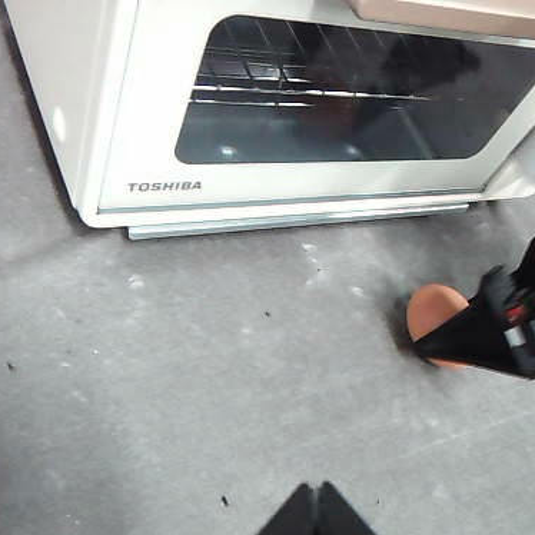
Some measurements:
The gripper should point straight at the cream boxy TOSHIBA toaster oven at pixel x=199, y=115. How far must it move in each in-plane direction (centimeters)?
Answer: left 5.8, up 6.5
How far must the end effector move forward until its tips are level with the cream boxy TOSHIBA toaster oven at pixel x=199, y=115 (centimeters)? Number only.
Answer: 22.8
